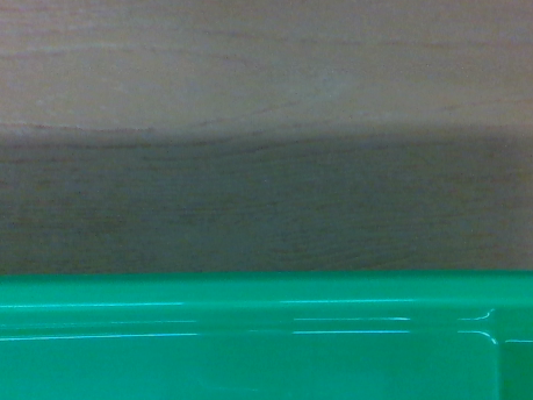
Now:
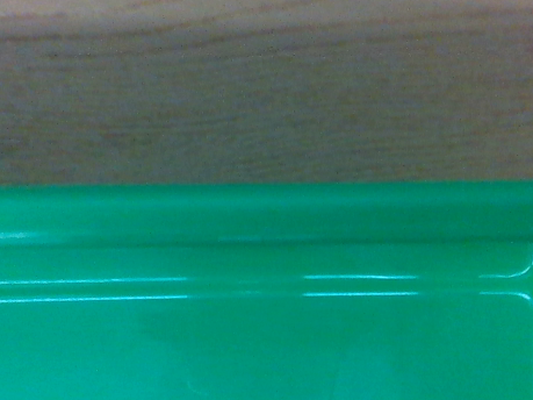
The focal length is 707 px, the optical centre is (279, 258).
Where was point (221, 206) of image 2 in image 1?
[292, 289]
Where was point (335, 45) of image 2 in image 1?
[347, 151]
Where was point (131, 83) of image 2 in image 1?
[201, 178]
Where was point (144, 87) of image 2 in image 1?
[210, 181]
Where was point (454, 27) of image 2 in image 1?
[433, 139]
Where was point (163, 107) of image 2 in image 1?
[223, 195]
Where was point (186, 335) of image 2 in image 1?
[239, 361]
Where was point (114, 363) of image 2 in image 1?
[186, 381]
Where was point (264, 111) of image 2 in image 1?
[296, 198]
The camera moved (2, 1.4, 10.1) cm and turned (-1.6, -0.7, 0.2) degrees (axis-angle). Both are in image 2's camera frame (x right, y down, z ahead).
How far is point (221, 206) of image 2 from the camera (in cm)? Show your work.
Match in image 1: (292, 289)
Lens distortion: small
Without the rotation = (292, 289) rotated by (1.6, 0.7, -0.2) degrees = (301, 269)
Shift in x = 301 - 221 = 80 px
Pixels from centre = 301 - 279 = 22 px
Depth = (focal length · move right - pixels from centre · move ahead) / shift = (707 · 2 - 22 · 10.1) / 80 = (1414 - 222.2) / 80 = 1191.8 / 80 = 14.9 cm
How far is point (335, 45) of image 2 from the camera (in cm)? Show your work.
Match in image 1: (347, 151)
Lens distortion: small
Without the rotation = (347, 151) rotated by (1.6, 0.7, -0.2) degrees = (356, 130)
Shift in y = 130 - 45 = 85 px
Pixels from centre = 130 - 258 = -128 px
Depth = (focal length · move down - pixels from centre · move ahead) / shift = (707 · 1.4 - (-128) · 10.1) / 85 = (989.8 - (-1292.8)) / 85 = 2282.6 / 85 = 26.9 cm
